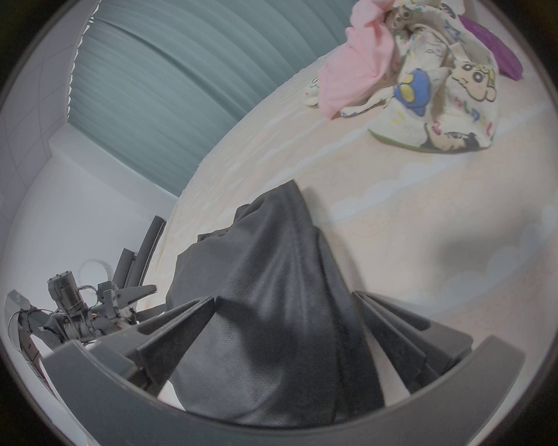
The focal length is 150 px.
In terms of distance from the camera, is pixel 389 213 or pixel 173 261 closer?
pixel 389 213

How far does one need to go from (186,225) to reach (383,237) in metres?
0.480

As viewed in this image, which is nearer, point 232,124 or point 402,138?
point 402,138

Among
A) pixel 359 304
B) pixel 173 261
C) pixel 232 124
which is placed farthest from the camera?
pixel 232 124

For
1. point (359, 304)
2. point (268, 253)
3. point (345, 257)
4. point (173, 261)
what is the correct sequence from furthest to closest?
point (173, 261) → point (268, 253) → point (345, 257) → point (359, 304)

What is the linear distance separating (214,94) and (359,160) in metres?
1.589

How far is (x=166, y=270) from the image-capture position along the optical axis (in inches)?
14.62

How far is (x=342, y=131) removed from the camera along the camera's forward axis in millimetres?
144

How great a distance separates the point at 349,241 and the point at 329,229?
0.059 ft

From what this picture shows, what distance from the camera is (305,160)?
0.163 metres

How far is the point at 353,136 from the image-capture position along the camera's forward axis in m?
0.129

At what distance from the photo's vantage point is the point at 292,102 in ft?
1.062

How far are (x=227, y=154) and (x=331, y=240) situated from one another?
554 mm

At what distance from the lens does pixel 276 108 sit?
1.326 ft

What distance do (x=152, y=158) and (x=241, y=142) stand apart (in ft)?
6.633

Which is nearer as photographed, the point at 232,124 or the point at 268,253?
the point at 268,253

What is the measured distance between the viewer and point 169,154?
5.103 feet

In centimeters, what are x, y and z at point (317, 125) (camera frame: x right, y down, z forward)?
(5.5, -13.8, 18.5)

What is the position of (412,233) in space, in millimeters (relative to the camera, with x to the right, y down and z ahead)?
(75, 6, 67)

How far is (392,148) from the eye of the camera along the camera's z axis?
0.094 m

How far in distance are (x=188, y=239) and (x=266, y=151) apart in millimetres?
266

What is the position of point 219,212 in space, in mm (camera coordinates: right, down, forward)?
(-107, -21, 264)

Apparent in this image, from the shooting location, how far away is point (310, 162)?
0.508ft
